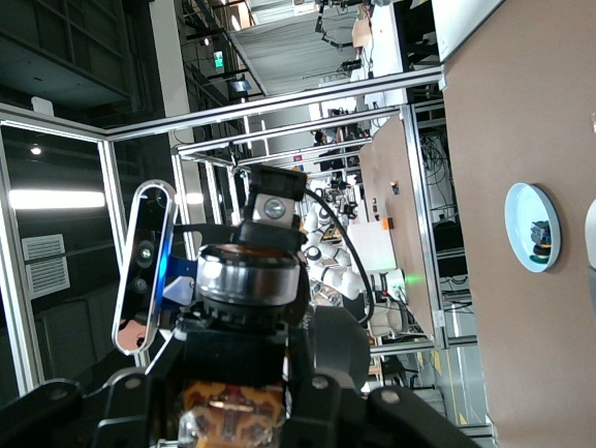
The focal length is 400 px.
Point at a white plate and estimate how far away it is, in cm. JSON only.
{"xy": [528, 206], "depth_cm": 82.5}
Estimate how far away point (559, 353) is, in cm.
81.0
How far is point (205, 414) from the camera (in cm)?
12.9
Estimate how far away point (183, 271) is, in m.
0.293
